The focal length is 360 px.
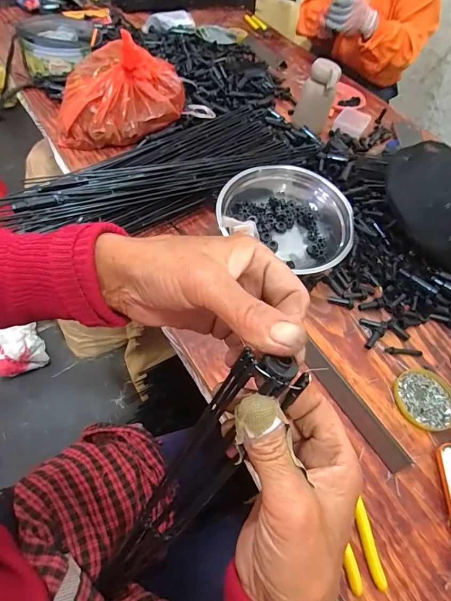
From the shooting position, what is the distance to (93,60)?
0.77 meters

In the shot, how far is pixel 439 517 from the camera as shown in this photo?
41.4 centimetres

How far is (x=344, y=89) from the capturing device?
1.03m

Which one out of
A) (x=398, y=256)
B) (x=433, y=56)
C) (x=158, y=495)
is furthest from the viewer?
(x=433, y=56)

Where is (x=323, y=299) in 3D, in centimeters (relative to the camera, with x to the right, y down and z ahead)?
(15.7, -0.1, 57.8)

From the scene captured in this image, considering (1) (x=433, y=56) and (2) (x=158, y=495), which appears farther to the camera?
(1) (x=433, y=56)

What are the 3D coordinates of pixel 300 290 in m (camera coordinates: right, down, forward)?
(0.044, -0.006, 0.210)

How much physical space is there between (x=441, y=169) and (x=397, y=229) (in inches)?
4.49

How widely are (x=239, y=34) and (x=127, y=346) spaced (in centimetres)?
108.7

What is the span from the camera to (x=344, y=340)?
0.54 m

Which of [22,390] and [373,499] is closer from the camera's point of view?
[373,499]

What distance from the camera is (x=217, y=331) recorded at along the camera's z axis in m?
0.25

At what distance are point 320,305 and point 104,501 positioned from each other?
0.43 metres

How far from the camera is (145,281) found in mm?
203

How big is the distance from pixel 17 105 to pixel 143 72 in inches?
70.55

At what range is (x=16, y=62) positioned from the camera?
863 mm

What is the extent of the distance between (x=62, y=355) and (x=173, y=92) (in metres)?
0.93

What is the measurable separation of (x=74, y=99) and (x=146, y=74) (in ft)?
0.50

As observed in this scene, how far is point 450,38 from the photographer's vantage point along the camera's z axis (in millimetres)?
1578

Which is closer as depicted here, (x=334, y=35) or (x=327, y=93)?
(x=327, y=93)

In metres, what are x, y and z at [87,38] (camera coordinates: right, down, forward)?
(-0.354, -0.673, 0.927)

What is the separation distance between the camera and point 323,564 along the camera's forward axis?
6.84 inches

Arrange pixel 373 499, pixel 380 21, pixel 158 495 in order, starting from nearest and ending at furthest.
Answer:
1. pixel 373 499
2. pixel 158 495
3. pixel 380 21
